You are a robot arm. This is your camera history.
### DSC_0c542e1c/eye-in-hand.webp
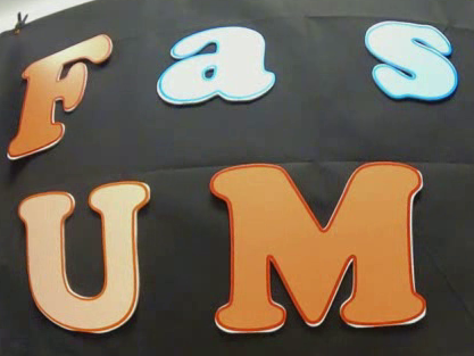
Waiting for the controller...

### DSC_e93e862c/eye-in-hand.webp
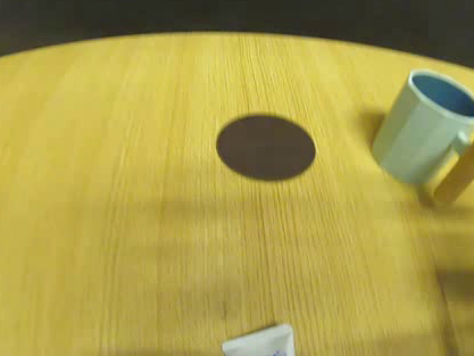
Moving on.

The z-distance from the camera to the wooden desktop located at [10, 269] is 26 cm.
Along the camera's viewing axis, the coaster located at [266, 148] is 36 cm out.
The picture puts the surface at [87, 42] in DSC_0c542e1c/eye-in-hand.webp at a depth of 102 cm.
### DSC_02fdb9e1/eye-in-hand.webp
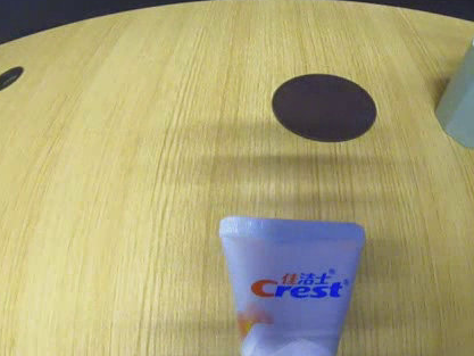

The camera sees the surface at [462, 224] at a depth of 22 cm.
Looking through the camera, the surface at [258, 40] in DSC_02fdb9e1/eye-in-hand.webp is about 35 cm away.
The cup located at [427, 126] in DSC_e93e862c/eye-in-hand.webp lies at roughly 29 cm from the camera.
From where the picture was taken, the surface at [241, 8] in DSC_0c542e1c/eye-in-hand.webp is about 93 cm away.
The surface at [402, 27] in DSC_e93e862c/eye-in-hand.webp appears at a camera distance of 50 cm.
